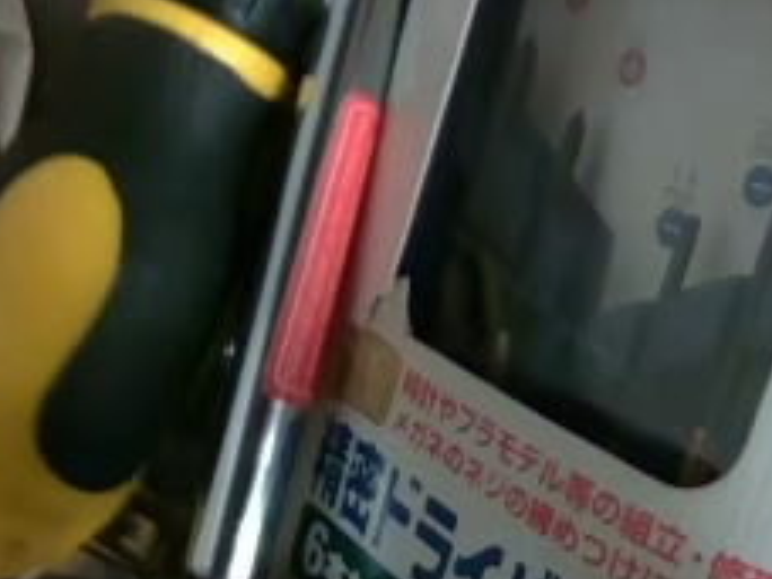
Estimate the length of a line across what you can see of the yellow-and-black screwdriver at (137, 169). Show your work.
Real span ≈ 2.0 cm
Endpoints: (54, 131), (241, 218)
Span in pixels = sqrt((241 - 54)^2 + (218 - 131)^2) = 206 px
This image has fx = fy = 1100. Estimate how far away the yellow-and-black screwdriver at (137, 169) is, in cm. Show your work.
Distance = focal length * real span / span in pixels = 1100 * 2.0 / 206 = 10.7 cm
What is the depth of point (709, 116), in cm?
9.5
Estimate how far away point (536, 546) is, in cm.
10.1
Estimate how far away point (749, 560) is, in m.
0.088
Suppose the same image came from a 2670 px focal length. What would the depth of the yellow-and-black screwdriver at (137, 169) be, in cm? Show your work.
Distance = focal length * real span / span in pixels = 2670 * 2.0 / 206 = 25.9 cm
